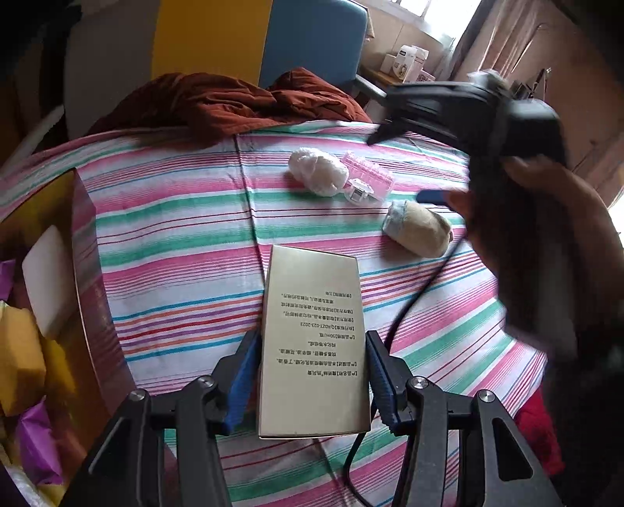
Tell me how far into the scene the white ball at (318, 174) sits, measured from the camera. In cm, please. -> The depth is 22.5 cm.
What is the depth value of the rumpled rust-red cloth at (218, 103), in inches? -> Roughly 8.8 in from the viewpoint.
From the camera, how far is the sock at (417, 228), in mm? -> The camera is 208 mm from the sock at (417, 228).
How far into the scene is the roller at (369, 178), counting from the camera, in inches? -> I'd estimate 9.6 in.
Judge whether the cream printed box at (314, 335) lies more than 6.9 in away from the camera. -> No
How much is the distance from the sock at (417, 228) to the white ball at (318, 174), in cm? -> I get 11.1 cm.
